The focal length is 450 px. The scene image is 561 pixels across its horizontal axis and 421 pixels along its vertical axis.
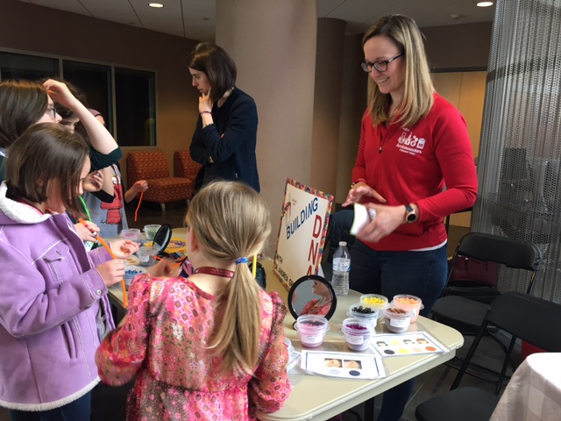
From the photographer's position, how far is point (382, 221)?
1468mm

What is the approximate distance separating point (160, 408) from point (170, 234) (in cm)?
127

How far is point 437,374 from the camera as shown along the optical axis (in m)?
2.83

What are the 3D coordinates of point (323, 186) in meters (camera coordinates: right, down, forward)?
(0.71, -0.39, 7.37)

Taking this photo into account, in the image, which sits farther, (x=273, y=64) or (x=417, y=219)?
(x=273, y=64)

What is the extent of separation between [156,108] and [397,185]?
764 cm

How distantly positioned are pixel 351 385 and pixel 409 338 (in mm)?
355

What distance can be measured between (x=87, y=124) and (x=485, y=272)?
301cm

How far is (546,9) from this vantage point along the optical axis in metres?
2.95

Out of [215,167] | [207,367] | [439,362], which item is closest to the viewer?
[207,367]

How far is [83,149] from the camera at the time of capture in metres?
1.39

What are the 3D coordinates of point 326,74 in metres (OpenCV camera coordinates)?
(0.71, -2.11, 6.99)

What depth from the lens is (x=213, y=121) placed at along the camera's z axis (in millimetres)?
2504

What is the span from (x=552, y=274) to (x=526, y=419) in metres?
1.97

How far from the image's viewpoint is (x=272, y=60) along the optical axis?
3.91 metres

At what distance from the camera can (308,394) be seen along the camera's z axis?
1169 mm

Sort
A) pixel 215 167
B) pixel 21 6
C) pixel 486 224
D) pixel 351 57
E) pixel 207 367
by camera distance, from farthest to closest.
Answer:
pixel 351 57 → pixel 21 6 → pixel 486 224 → pixel 215 167 → pixel 207 367

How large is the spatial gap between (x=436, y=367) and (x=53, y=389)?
2403 mm

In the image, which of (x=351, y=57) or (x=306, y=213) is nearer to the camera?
(x=306, y=213)

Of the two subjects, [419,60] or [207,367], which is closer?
[207,367]

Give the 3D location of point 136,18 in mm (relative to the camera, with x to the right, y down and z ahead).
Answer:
(-2285, -3036, 7160)

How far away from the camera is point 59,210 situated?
1.38m

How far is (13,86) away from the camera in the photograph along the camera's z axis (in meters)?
1.60
